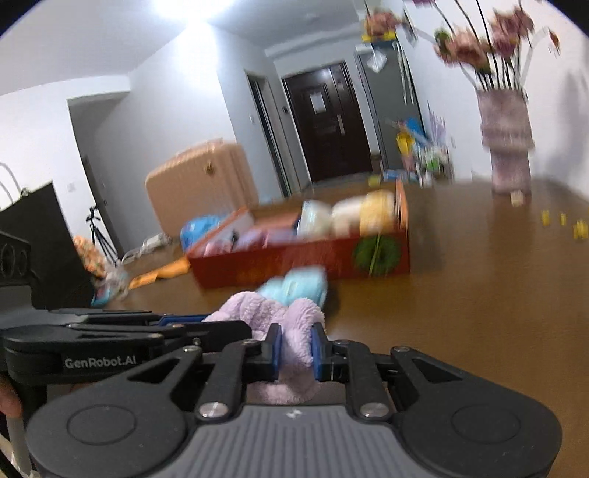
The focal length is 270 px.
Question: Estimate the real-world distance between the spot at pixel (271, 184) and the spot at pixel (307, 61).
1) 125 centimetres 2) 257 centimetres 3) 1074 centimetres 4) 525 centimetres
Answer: 2) 257 centimetres

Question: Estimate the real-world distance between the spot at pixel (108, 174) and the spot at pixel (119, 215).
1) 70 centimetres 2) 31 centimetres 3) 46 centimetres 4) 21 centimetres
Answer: 1) 70 centimetres

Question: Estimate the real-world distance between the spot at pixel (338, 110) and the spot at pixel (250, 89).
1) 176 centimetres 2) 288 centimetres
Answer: 1) 176 centimetres

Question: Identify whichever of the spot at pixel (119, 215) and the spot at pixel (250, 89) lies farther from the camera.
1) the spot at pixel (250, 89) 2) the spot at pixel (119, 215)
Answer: 2) the spot at pixel (119, 215)

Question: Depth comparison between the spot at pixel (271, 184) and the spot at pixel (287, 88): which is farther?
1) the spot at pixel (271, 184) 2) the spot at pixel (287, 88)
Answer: 2) the spot at pixel (287, 88)

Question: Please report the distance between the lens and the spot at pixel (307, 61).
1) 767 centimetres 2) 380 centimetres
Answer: 2) 380 centimetres

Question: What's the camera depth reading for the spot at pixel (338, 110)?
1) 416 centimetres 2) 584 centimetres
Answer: 1) 416 centimetres

